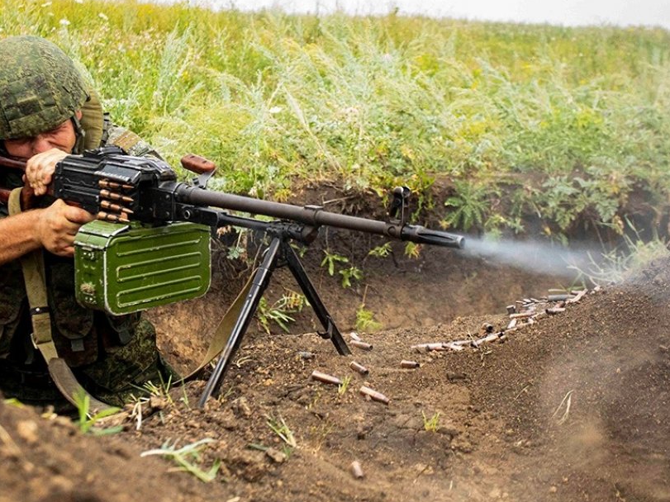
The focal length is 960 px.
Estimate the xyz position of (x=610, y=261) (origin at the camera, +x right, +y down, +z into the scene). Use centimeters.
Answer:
(212, 8, 735)

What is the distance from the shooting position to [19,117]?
4.42 metres

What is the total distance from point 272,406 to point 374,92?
3948 mm

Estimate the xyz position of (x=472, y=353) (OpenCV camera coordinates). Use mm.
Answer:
(681, 511, 4752)

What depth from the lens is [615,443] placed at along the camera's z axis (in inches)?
155

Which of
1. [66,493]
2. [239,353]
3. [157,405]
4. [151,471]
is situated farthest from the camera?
[239,353]

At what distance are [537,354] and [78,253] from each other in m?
2.20

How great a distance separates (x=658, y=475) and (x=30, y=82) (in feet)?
10.6

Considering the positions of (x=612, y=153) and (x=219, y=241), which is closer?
(x=219, y=241)

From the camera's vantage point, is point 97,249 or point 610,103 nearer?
point 97,249

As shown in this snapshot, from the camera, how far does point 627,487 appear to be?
3707 millimetres

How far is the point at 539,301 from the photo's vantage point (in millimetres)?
5965

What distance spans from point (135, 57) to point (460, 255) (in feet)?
10.7

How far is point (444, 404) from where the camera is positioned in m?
4.28

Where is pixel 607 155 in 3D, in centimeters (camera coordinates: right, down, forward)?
(216, -75, 755)

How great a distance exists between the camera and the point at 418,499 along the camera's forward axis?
135 inches

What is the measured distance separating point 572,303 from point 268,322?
2.14 meters

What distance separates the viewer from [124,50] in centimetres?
816

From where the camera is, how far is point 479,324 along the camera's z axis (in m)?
5.47

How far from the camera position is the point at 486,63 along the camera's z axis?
8.54 m

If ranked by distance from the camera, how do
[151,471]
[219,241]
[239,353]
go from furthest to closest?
1. [219,241]
2. [239,353]
3. [151,471]

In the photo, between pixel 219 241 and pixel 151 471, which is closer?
pixel 151 471

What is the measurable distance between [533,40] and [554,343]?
24.8ft
